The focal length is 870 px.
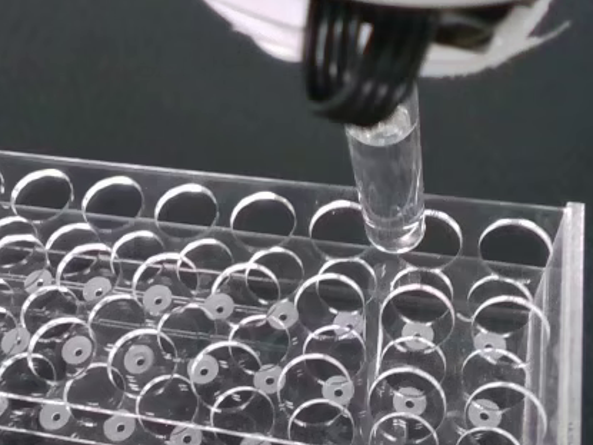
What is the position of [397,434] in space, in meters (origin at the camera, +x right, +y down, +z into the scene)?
(0.033, 0.069, 0.287)

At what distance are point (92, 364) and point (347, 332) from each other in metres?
0.091

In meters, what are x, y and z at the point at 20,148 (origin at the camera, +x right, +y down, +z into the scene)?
(-0.118, -0.032, 0.367)

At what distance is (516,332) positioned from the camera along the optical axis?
29.6 cm

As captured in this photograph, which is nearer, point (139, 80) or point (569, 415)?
point (569, 415)

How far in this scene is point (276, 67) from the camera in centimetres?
37.7

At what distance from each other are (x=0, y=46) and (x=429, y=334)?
0.239 metres

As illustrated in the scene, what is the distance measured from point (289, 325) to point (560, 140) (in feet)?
0.424

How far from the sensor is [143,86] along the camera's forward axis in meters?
0.379

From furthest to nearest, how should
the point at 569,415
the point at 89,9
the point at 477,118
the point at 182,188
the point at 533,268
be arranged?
the point at 89,9 > the point at 477,118 > the point at 533,268 > the point at 182,188 > the point at 569,415

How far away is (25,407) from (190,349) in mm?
61

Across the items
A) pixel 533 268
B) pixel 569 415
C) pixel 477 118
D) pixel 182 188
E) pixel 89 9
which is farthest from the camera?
pixel 89 9

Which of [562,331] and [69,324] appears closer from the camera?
[562,331]

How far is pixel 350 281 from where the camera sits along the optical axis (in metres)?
0.309

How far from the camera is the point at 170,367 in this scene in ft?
1.000

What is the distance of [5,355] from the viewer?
0.310 metres

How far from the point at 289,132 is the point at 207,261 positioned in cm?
7.1

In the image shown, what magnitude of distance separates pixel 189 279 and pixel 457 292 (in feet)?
0.314

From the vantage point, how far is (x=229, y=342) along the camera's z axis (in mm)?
307

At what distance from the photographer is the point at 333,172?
346mm

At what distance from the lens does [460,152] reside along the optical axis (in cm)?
34.6

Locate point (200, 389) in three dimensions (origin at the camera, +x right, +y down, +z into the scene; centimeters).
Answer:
(-3.3, 5.8, 30.0)
